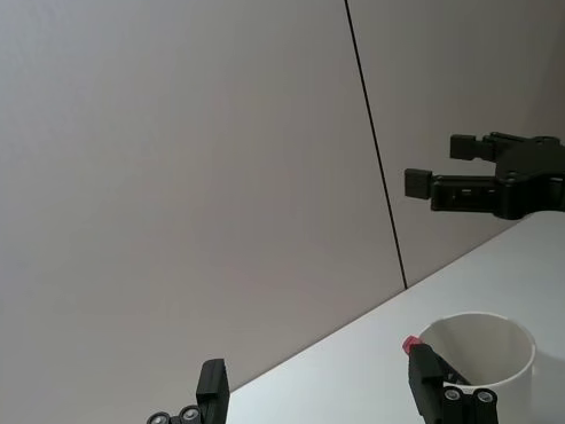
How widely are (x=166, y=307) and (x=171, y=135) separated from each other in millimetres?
180

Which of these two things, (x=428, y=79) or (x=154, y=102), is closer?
(x=154, y=102)

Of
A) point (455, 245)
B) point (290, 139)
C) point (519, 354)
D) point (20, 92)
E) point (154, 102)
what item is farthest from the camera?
point (455, 245)

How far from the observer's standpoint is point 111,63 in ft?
1.376

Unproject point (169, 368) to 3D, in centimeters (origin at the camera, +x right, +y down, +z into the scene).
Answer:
(-12.4, 17.1, 49.4)

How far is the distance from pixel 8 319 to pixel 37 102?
0.197 meters

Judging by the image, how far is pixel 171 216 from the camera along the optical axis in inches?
18.44

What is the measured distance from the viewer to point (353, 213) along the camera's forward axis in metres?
0.573

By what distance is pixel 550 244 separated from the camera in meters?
0.643

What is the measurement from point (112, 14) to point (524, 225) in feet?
2.137

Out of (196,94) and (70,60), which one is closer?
(70,60)

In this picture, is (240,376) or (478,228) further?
(478,228)

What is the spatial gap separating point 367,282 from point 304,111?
0.794ft

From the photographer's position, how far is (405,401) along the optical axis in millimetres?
448

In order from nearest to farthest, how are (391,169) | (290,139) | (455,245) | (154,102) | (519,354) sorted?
1. (519,354)
2. (154,102)
3. (290,139)
4. (391,169)
5. (455,245)

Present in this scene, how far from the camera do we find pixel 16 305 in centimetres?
41.7

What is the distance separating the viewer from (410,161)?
60.1 cm

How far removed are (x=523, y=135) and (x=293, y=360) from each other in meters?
0.494

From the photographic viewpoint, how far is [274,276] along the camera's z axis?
535 millimetres

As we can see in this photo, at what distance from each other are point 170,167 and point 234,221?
3.60 inches

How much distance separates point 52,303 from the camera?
16.93 inches

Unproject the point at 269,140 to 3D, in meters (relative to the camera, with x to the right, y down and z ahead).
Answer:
(-0.014, -0.079, 0.504)

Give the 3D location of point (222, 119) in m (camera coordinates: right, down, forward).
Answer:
(-0.062, -0.096, 0.475)
